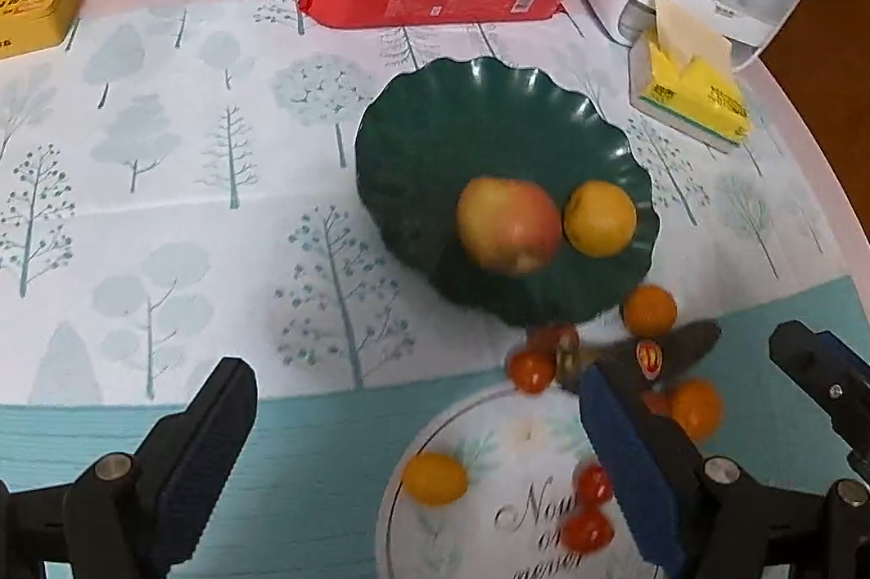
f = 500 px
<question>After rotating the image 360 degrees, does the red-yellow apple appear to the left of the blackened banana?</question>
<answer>Yes.</answer>
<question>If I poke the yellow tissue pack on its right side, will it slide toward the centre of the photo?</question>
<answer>Yes.</answer>
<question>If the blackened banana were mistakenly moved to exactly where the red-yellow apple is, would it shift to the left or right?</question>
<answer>Left.</answer>
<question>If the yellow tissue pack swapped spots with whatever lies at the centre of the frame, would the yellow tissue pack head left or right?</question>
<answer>Left.</answer>
